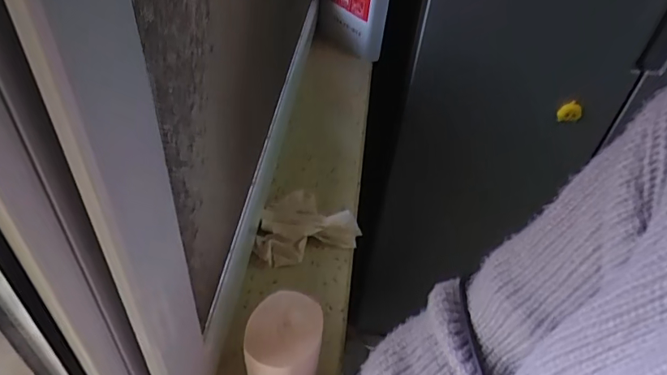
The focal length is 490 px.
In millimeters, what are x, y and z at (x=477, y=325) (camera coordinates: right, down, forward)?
(101, 97, 348)

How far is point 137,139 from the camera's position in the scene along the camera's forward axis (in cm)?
24.4

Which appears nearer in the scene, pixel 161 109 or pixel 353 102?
pixel 161 109

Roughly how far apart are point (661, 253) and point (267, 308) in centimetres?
26.8

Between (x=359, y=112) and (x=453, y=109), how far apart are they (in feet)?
1.73

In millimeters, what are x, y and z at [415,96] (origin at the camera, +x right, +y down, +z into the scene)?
(187, -209, 1131)

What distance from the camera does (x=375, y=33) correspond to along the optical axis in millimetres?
1015

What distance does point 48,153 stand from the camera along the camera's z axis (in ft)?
0.60

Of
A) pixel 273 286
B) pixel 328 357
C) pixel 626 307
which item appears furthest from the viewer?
pixel 273 286

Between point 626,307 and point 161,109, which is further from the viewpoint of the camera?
point 161,109

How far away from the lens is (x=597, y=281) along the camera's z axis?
0.943ft

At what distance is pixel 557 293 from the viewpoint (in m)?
0.31

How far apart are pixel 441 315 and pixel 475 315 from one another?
2.4 centimetres

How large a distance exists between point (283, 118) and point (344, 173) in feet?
0.41

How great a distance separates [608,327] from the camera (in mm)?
245

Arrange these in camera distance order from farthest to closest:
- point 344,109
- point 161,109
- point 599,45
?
point 599,45
point 344,109
point 161,109

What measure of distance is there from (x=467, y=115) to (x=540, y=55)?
241 mm

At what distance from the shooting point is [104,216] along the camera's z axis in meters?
0.20

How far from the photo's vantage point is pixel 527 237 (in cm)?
33.1

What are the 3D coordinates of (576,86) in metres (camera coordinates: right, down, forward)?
(0.698, -0.290, 1.419)

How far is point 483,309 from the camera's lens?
0.34 m

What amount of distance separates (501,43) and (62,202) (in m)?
1.18
